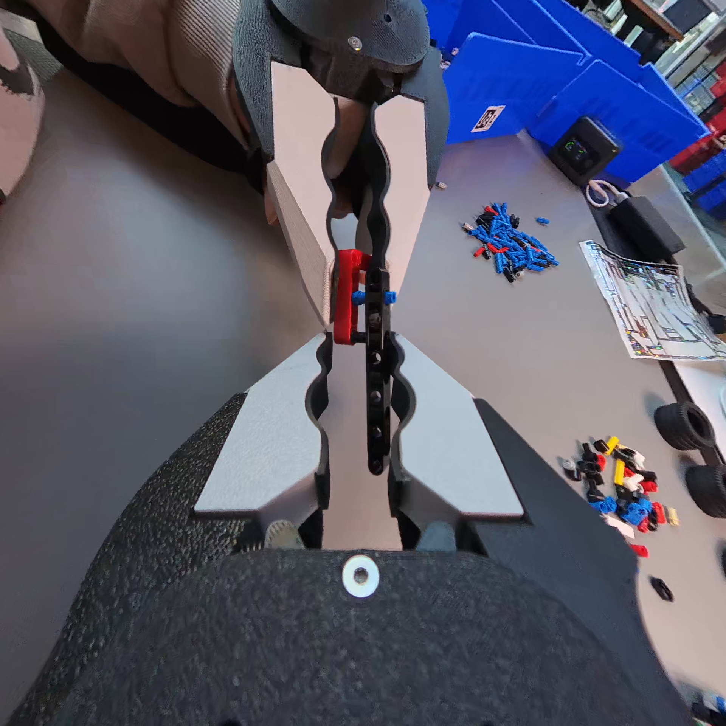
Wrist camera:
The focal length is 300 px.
I'd like the distance from the camera to the surface at 101,94. (Unit: metres) Answer: 0.213 m
Along the viewing direction, how far away is the surface at 266,365 (metres)? Answer: 0.178 m
Say how much deeper the surface at 354,11 sits than the surface at 212,504. (Unit: metres) Answer: 0.062 m
What's the camera's distance to the sticker sheet @ 652,302 (metres)? Answer: 0.395 m
Depth check: is the surface at 685,643 in front of the surface at 103,262 from the camera's point of view? Answer: no
Quick check: how far is the surface at 261,88 from the sticker sheet @ 652,302 (metres)? Answer: 0.500 m
Range to the surface at 261,88 (metres)? Answer: 0.115 m
